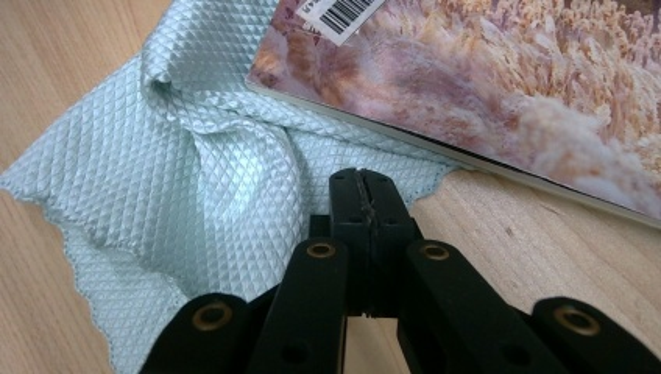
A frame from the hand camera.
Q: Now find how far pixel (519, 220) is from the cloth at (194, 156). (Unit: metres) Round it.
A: The actual distance between the cloth at (194, 156) and pixel (519, 220) is close to 0.11 m.
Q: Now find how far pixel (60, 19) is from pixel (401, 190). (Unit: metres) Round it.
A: The actual distance between pixel (401, 190) and pixel (60, 19) is close to 0.14 m.
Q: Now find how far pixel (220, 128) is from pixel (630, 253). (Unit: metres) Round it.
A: The actual distance between pixel (630, 253) and pixel (220, 128) is close to 0.14 m.
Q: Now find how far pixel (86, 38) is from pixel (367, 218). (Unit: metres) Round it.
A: The actual distance between pixel (367, 218) and pixel (86, 38) is close to 0.13 m.
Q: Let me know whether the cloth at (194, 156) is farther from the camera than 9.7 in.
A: No.
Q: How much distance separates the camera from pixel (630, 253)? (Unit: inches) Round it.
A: From where the picture was taken, pixel (630, 253) is about 4 in away.
